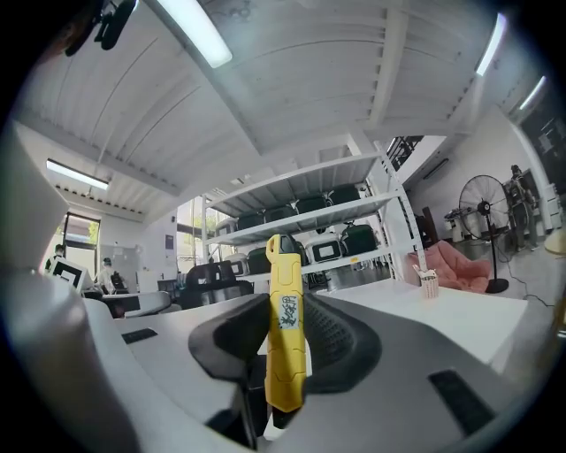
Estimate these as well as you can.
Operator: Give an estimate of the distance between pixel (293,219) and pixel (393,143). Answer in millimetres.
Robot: 5756 millimetres
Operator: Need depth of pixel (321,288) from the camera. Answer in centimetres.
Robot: 331.1 centimetres
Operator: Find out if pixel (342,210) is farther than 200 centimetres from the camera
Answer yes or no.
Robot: no
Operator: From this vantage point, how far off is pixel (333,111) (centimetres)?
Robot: 158.9 centimetres
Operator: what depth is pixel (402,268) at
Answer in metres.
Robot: 1.230 metres
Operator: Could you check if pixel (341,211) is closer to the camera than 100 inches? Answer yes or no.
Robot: yes
